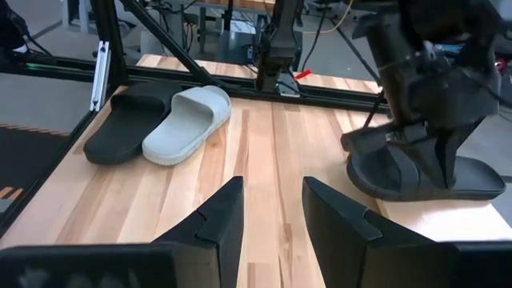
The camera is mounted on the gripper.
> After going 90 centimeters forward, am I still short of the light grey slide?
No
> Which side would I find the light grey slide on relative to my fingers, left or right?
left
